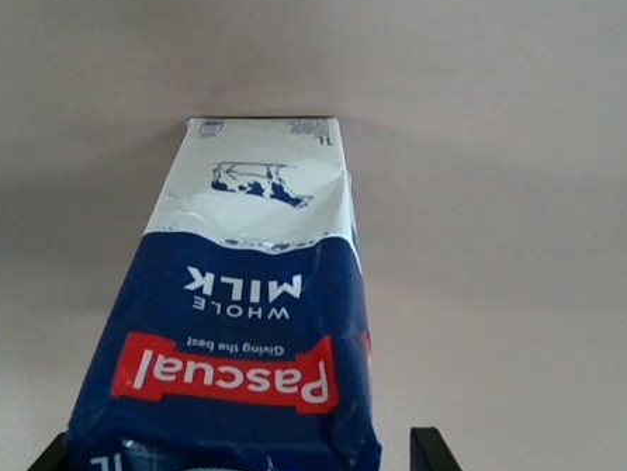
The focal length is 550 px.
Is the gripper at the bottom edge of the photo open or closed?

Open

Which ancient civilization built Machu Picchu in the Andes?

The Inca

Assess if the surface at column 82, row 440 is at a larger distance from the camera than the milk near column 242, row 321.

no

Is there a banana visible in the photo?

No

The surface at column 532, row 308 — depth? Use cm. No need to be exact.

34 centimeters

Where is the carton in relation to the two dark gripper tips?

The carton is between the two dark gripper tips, closer to the left one.

Identify the one closer to the camera: the surface at column 159, row 214 or the surface at column 346, row 90.

the surface at column 159, row 214

Depth to the surface at column 132, row 6, please. Use cm. No need to be exact.

24 centimeters

